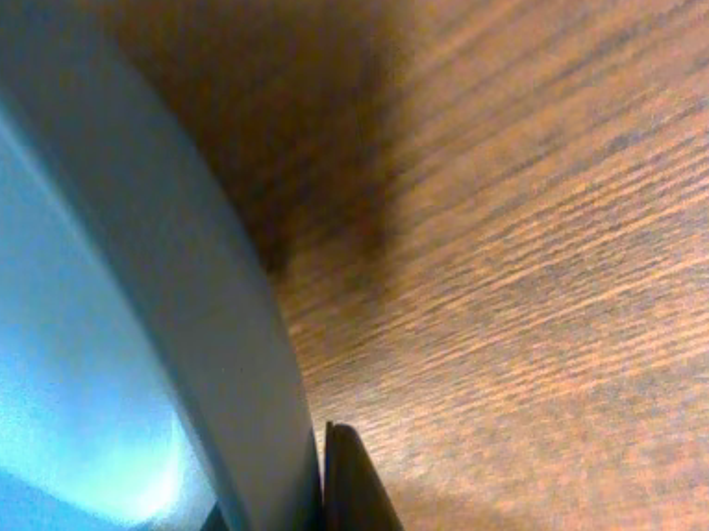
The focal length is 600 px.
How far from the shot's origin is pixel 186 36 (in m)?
0.116

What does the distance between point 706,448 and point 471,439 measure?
41mm

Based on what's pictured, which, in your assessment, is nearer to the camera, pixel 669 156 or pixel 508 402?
pixel 669 156

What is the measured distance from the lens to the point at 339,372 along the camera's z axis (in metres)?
0.134

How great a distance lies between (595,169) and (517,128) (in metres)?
0.014

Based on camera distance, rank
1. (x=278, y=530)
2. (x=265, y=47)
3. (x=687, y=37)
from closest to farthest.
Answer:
(x=278, y=530), (x=687, y=37), (x=265, y=47)

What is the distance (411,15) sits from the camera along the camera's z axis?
0.102 meters

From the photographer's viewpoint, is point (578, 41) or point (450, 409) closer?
point (578, 41)

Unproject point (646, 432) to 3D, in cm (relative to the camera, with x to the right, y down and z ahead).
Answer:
(5.3, 3.0, 11.6)

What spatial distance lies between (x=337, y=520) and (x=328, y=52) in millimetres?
79

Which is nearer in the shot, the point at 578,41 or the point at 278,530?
the point at 278,530

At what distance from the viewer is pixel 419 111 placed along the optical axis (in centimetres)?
10.8

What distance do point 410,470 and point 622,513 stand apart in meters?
0.042

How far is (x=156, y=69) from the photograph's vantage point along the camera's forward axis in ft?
0.397

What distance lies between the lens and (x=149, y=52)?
12.0 centimetres

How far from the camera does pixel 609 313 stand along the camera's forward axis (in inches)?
4.35

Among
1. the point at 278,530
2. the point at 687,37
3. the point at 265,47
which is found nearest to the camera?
the point at 278,530

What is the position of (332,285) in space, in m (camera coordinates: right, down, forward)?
(-0.005, 0.004, 0.126)

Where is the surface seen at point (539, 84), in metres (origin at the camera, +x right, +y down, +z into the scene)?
(0.030, -0.030, 0.100)

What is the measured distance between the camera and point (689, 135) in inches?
3.78

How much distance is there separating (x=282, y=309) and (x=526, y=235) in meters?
0.054

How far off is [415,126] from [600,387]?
0.059 m

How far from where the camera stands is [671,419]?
0.114m
